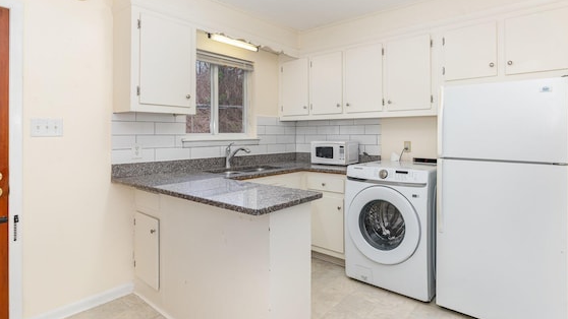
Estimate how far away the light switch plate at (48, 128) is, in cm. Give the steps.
Edge pixels: (30, 127), (63, 127)
Physical size ~ 21.0 cm
Size in the image = 63 - 30 = 33 px
Focal length ~ 320 px
Distance = focal length * physical size / size in the image = 320 * 21.0 / 33 = 203.6 cm
